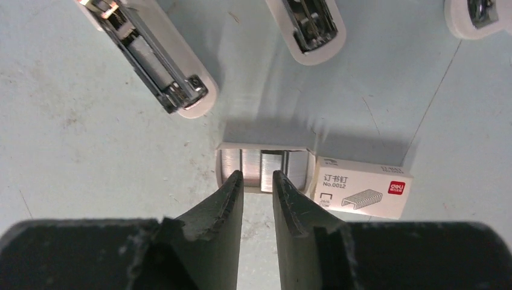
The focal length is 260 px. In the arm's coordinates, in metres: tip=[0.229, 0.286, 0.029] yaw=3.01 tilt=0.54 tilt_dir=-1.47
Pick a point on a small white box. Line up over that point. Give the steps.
Small white box: at (356, 187)
Where the gripper would land: (259, 167)
Offset right in the image ~ 0.058 m
Offset up in the image ~ -0.009 m
Image right, in the arm's axes = (cos(yaw), sin(yaw)) = (cos(3.01), sin(3.01)) = (-0.991, 0.131)
Image up, in the arm's axes = (-sin(yaw), cos(yaw)) = (-0.131, -0.991)
Move = offset right * image right + offset up * image up = 0.058 * (-0.991, 0.131) + (-0.009) * (-0.131, -0.991) = (-0.056, 0.017) m
Goal = tip + move = (0.229, 0.286) + (-0.056, 0.017) = (0.173, 0.303) m
Distance to move = sqrt((-0.056)**2 + 0.017**2) = 0.059 m
Lined up before the move (within 0.02 m)? 0.059 >= 0.02, so no
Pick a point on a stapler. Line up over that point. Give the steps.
Stapler: at (134, 21)
Where the gripper would land: (259, 167)
Offset right in the image ~ -0.057 m
Offset up in the image ~ 0.081 m
Image right, in the arm's axes = (cos(yaw), sin(yaw)) = (cos(3.01), sin(3.01)) = (-0.991, 0.131)
Image up, in the arm's axes = (-sin(yaw), cos(yaw)) = (-0.131, -0.991)
Move = offset right * image right + offset up * image up = -0.057 * (-0.991, 0.131) + 0.081 * (-0.131, -0.991) = (0.046, -0.088) m
Goal = tip + move = (0.229, 0.286) + (0.046, -0.088) = (0.275, 0.198) m
Distance to move = sqrt(0.046**2 + (-0.088)**2) = 0.099 m
Lined up before the move (within 0.02 m)? 0.099 >= 0.02, so no
